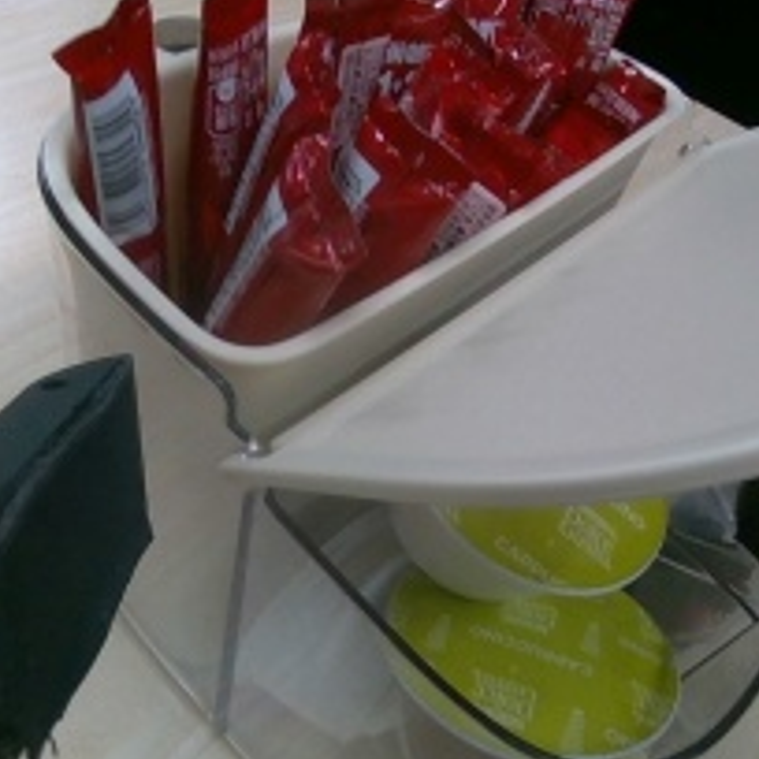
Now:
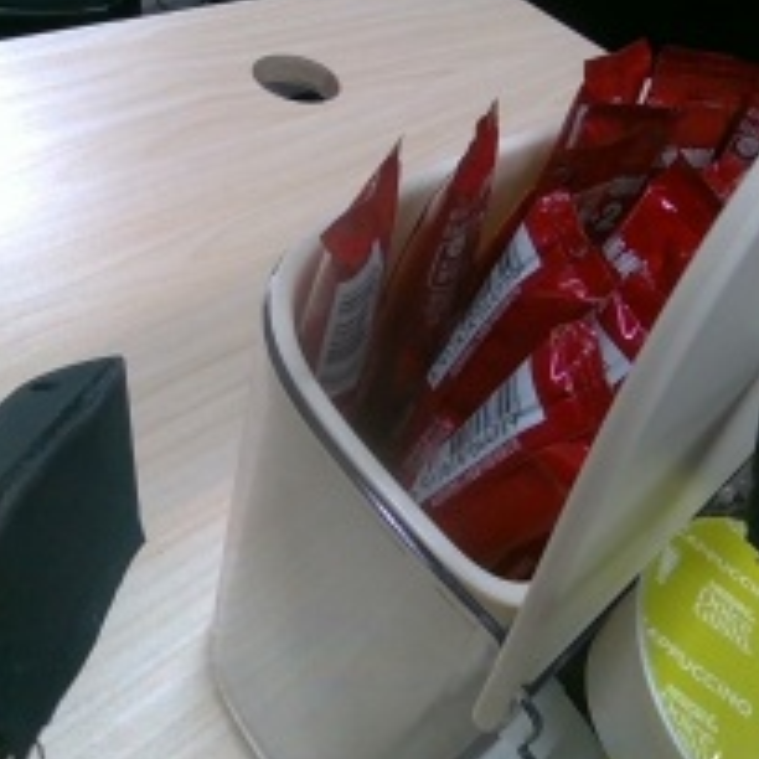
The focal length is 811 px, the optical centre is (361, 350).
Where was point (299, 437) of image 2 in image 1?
[68, 256]
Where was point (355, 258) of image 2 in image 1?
[99, 81]
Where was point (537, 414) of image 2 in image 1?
[282, 219]
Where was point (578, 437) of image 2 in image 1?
[312, 231]
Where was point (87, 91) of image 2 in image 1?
out of view
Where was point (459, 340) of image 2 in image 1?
[244, 184]
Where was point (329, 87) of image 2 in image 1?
hidden
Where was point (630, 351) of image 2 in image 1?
[379, 165]
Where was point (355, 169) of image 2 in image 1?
hidden
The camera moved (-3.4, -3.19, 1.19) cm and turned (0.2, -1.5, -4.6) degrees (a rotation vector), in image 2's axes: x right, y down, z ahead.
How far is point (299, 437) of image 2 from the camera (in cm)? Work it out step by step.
Match in image 1: (68, 256)
Lens distortion: small
With the camera's turn undone = (68, 256) rotated by (-0.2, 1.5, 4.6) degrees = (100, 238)
Shift in x = 100 - 299 = -199 px
Pixels from centre = 100 - 361 = -261 px
Depth = (focal length * move right - pixels from centre * move ahead) / shift = (811 * (-3.4) - (-261) * 1.19) / (-199) = (-2757.4 - (-310.59)) / (-199) = -2446.81 / (-199) = 12.3 cm
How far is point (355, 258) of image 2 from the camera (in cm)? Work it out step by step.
Match in image 1: (99, 81)
Lens distortion: small
With the camera's turn undone = (99, 81) rotated by (-0.2, 1.5, 4.6) degrees = (145, 67)
Shift in x = 145 - 355 = -210 px
Pixels from centre = 145 - 361 = -216 px
Depth = (focal length * move right - pixels from centre * move ahead) / shift = (811 * (-3.4) - (-216) * 1.19) / (-210) = (-2757.4 - (-257.04)) / (-210) = -2500.36 / (-210) = 11.9 cm
